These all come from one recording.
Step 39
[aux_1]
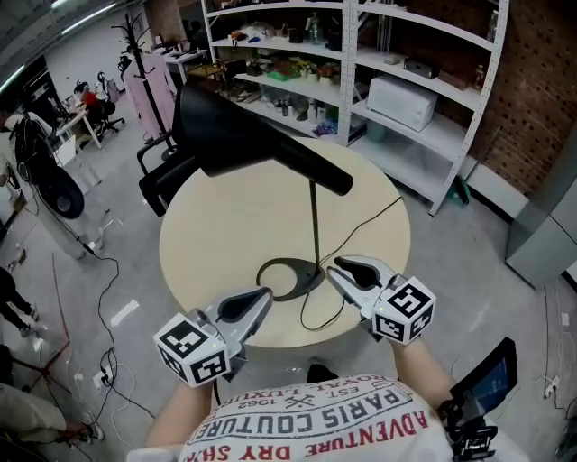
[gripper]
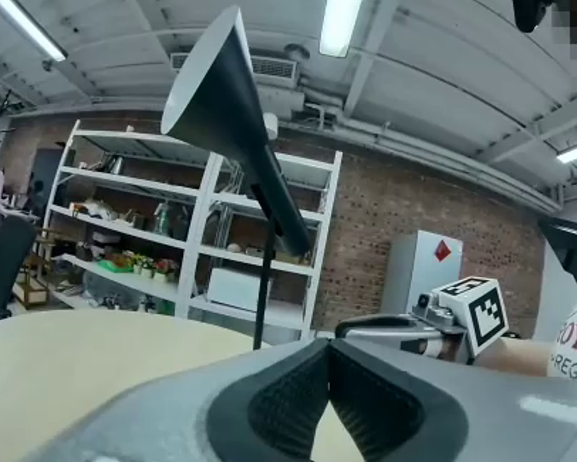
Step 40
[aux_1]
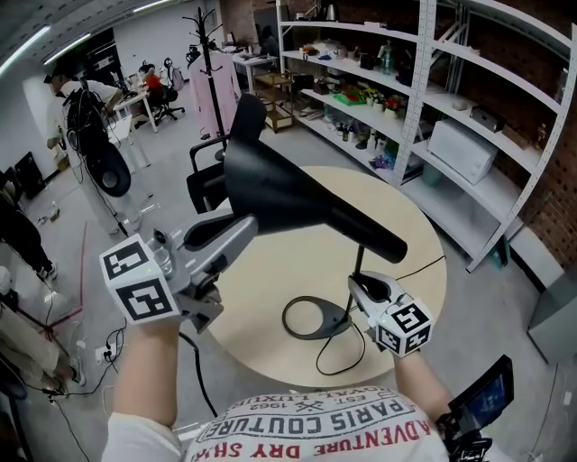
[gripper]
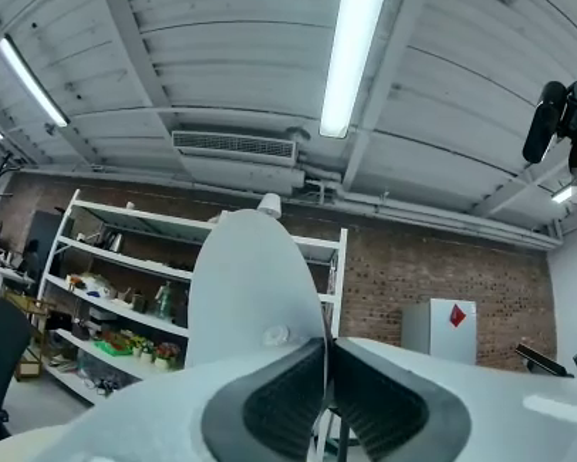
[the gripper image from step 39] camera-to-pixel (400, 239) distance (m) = 1.91
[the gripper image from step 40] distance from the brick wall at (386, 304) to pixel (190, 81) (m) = 2.83
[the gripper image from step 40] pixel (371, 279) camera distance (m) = 2.15
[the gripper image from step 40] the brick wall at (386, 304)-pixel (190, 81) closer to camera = pixel (190, 81)
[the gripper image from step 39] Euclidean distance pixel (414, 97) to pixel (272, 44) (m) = 1.43
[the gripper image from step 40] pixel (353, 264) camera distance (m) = 2.22
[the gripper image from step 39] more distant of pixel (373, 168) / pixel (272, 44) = pixel (373, 168)
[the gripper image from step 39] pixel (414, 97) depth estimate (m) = 1.68
